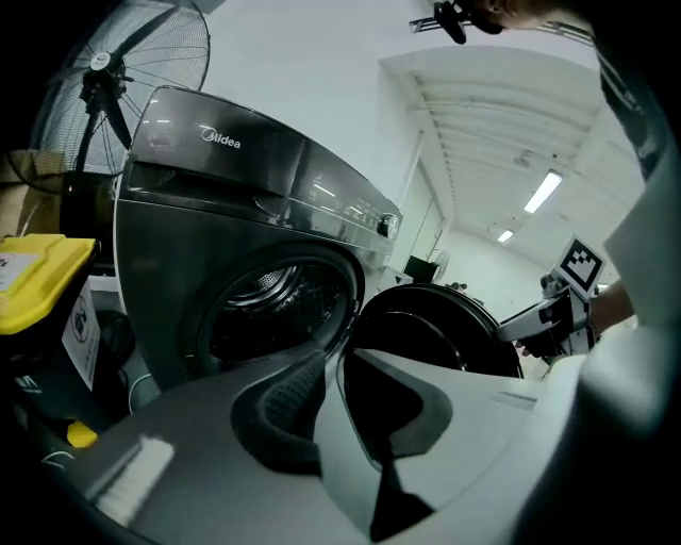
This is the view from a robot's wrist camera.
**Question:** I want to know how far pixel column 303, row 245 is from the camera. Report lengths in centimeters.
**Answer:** 25.3 cm

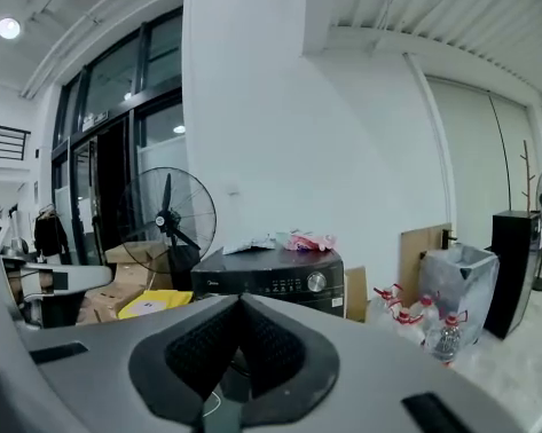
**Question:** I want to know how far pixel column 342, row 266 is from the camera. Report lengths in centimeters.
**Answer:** 58.1 cm

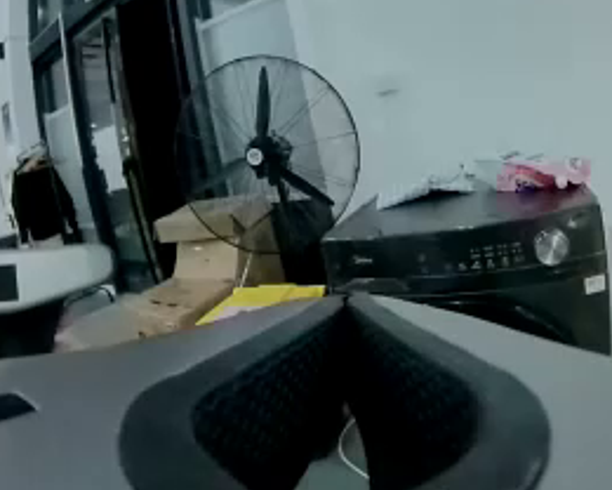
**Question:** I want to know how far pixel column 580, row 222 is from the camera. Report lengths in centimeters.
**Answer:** 52.9 cm

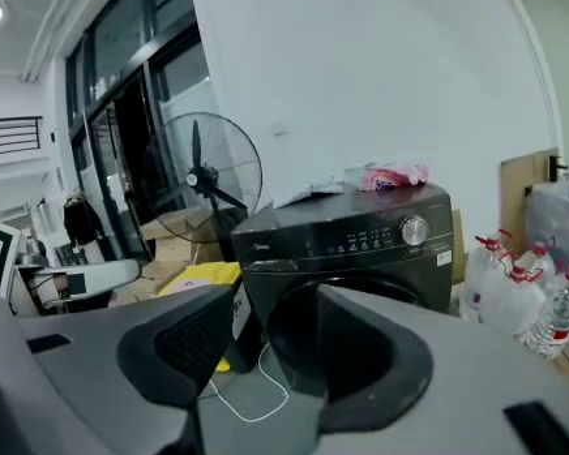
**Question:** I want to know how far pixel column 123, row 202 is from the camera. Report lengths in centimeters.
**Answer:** 215.7 cm

